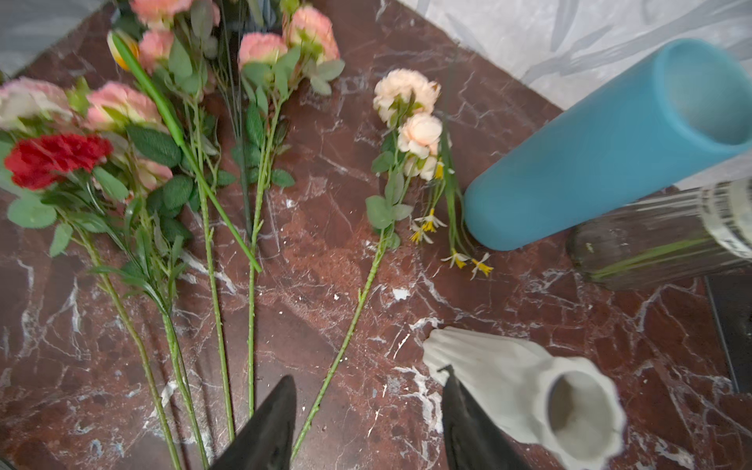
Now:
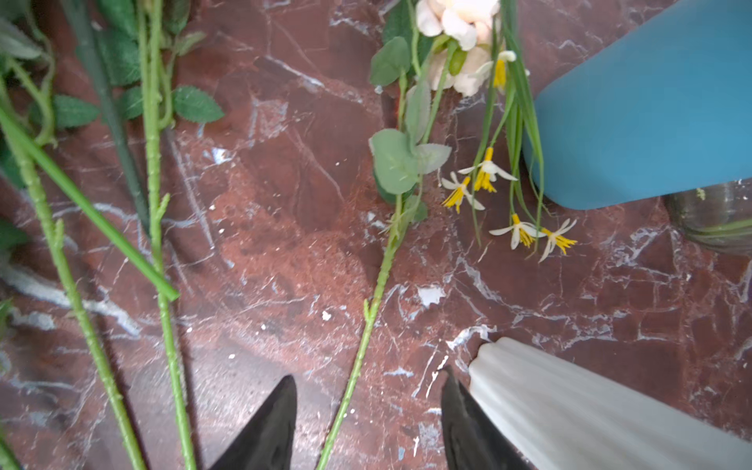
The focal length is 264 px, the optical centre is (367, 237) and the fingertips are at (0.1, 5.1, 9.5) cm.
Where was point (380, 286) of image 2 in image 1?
[368, 282]
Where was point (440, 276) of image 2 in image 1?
[407, 282]
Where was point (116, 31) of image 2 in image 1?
[251, 143]
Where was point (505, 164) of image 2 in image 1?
[442, 218]
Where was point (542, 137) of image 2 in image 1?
[469, 205]
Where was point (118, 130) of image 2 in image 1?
[245, 187]
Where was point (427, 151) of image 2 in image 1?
[400, 208]
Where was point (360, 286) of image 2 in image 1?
[357, 282]
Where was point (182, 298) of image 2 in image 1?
[260, 275]
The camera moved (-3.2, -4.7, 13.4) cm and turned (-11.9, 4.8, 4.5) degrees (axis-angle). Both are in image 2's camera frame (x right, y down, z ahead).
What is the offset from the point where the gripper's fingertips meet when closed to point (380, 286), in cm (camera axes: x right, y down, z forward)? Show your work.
Match in image 1: (368, 282)
Lens distortion: small
Corrected for the turn = (368, 282) rotated by (11.9, -4.8, -4.5) degrees = (347, 227)
Disparity in y = 227 − 286 = -59 px
Pixels from centre = 227 − 237 = -10 px
Depth = (focal length × move down − pixels from centre × move ahead) ÷ disparity = (264 × (-4.7) − (-10) × 13.4) ÷ (-59) = (-1240.8 − (-134)) ÷ (-59) = -1106.8 ÷ (-59) = 18.8 cm
Right of the camera ≈ 0.9 cm
Down from the camera ≈ 3.3 cm
Offset = (right, down, depth) − fingertips = (0.9, 3.3, 18.8) − (0.1, 5.1, 9.5) = (0.8, -1.8, 9.3) cm
Between the fingers? no
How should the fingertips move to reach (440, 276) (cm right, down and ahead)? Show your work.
Match in image 1: (407, 282)
Lens distortion: small
Corrected for the turn = (407, 282) rotated by (11.9, -4.8, -4.5) degrees = (385, 224)
Disparity in x = 385 − 440 = -55 px
Pixels from centre = 385 − 367 = 18 px
Depth = (focal length × move right − pixels from centre × move ahead) ÷ disparity = (264 × (-3.2) − 18 × 13.4) ÷ (-55) = (-844.8 − 241.2) ÷ (-55) = -1086 ÷ (-55) = 19.7 cm
Right of the camera ≈ 5.5 cm
Down from the camera ≈ 2.7 cm
Offset = (right, down, depth) − fingertips = (5.5, 2.7, 19.7) − (0.1, 5.1, 9.5) = (5.4, -2.4, 10.2) cm
Between the fingers? no
